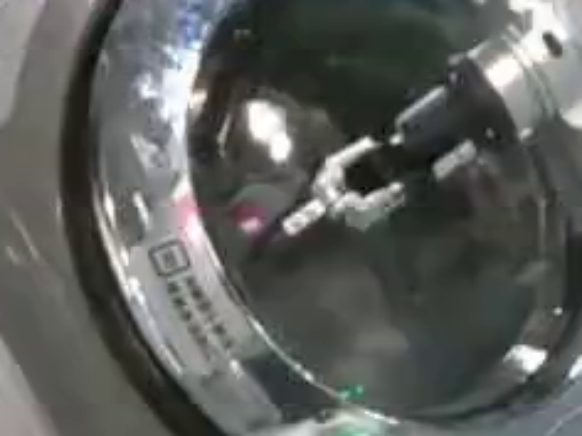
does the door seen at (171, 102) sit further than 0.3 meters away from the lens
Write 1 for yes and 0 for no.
1

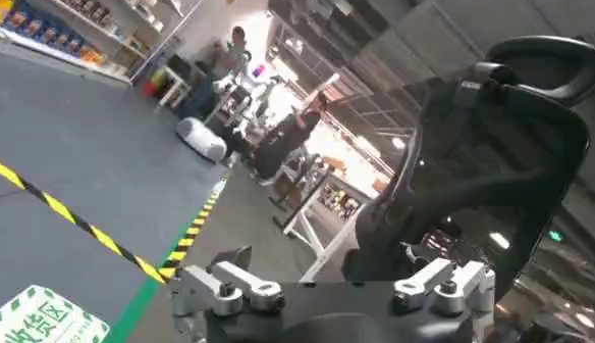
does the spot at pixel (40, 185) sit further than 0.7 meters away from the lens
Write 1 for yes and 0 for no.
1

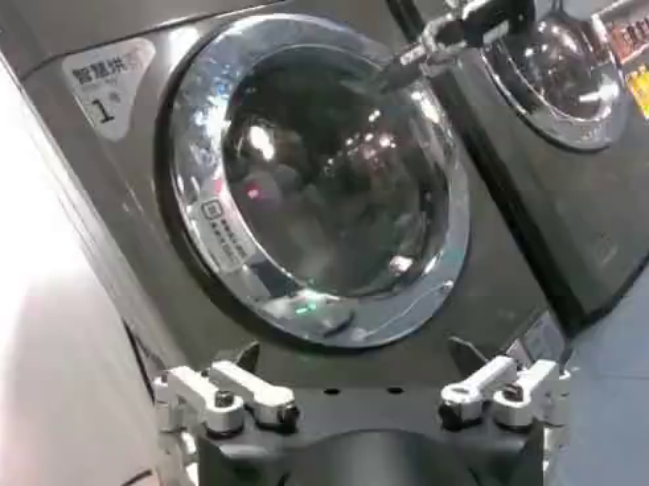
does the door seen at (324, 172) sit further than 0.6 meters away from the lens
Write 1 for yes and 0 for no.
1

